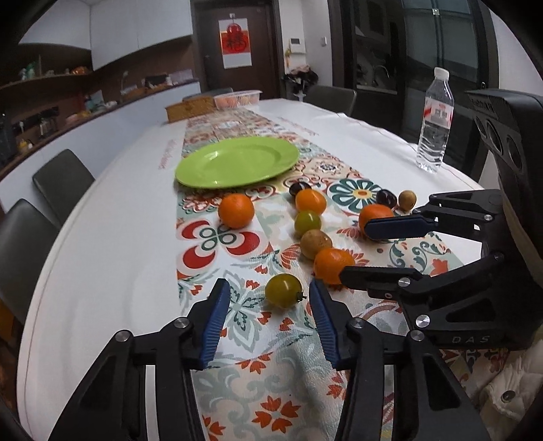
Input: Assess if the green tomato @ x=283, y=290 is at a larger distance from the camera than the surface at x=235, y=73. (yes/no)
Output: No.
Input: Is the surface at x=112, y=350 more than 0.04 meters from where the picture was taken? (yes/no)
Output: Yes.
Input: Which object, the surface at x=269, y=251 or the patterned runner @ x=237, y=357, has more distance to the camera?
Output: surface at x=269, y=251
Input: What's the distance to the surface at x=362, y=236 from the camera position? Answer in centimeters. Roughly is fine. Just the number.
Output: 20
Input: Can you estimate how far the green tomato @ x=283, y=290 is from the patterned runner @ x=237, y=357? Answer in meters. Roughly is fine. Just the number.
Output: 0.06
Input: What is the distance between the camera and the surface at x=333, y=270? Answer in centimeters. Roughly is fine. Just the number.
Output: 15
